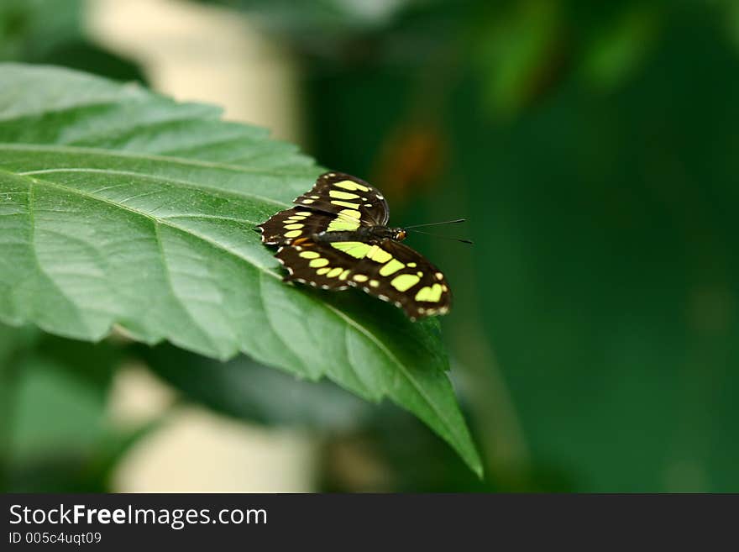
Next: depth of the point at 193,127 minus depth of the point at 81,306. Give it in cm. Number only. 8.7
If I drew a straight line from the point at 193,127 to the butterfly at 354,246, how long would it be? Give it in cm. Number only. 7.3
What's the 3D distance the point at 343,308 to the point at 81,306? Give it in cm. Number only. 7.5
Estimate depth: the butterfly. Give it in cm. Number only. 39.2
Can you tell how far the point at 109,109 is from the camera? Give it in cm. Number only. 41.8
Give me the range from the camera to the point at 343,308. Give it in cm. Number only. 35.1
